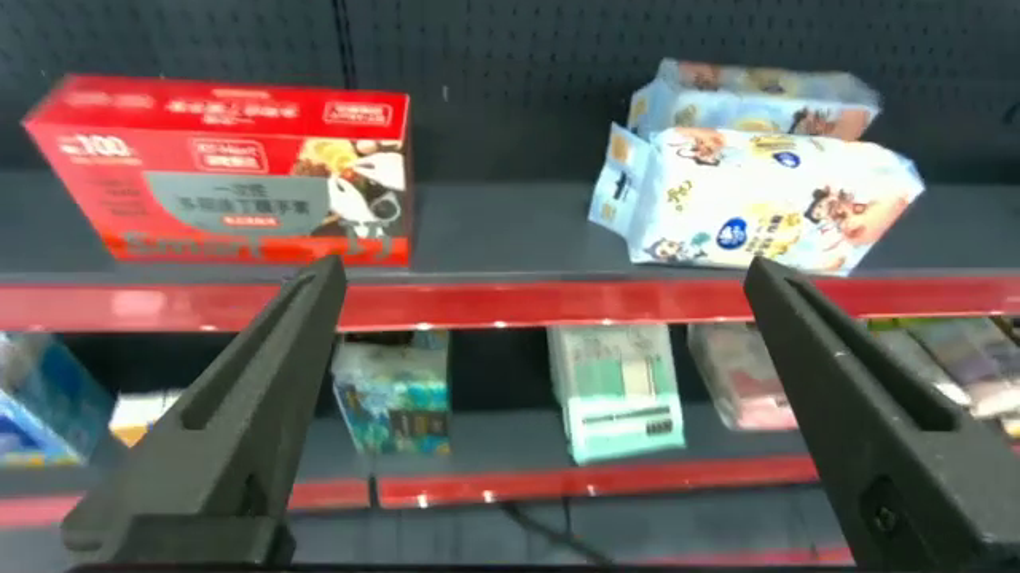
Q1. Would a 3.1 inches slot accommodate the red box near (223, 167) widthwise?
A1. nope

Q2. how long is the thing, the red box near (223, 167)
Tell me briefly.
A2. About 9.4 inches.

Q3. From the camera, how far is the white packs near (749, 190)? Tell me briefly.
A3. 16.1 inches from the camera.

Q4. What is the depth value of the red box near (223, 167)? Tell me briefly.
A4. The depth is 14.2 inches.

